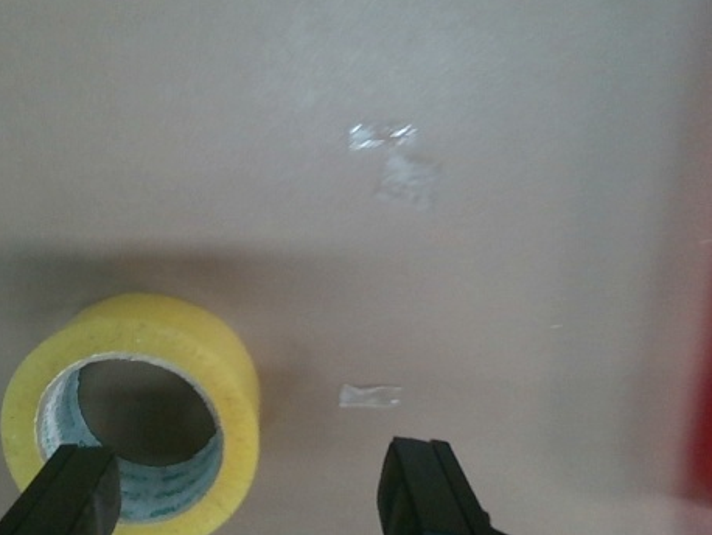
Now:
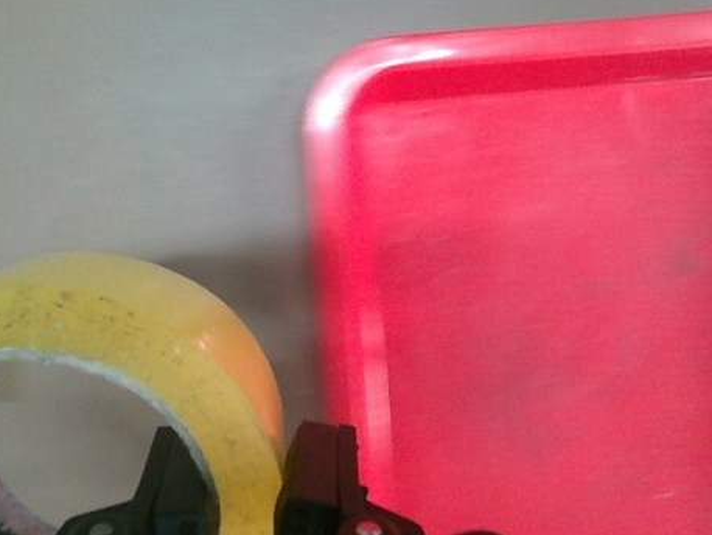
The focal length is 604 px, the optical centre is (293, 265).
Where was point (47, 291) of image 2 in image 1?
moved
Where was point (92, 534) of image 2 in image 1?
on the gripper
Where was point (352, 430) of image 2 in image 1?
on the gripper
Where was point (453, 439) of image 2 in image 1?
out of view
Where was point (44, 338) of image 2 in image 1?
moved
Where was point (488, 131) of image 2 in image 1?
out of view
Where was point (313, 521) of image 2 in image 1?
on the gripper
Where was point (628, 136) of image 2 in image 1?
out of view
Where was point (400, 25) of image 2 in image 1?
out of view
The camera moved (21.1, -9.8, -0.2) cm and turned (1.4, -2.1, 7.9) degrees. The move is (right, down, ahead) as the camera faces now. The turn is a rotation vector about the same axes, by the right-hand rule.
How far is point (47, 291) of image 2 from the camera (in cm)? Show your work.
Same point in image 1: it moved, so can't triangulate
Depth by eye ≈ 11.9 cm
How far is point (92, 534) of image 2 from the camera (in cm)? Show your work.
Same point in image 1: it moves with the camera, so can't triangulate
Depth by eye ≈ 10.2 cm
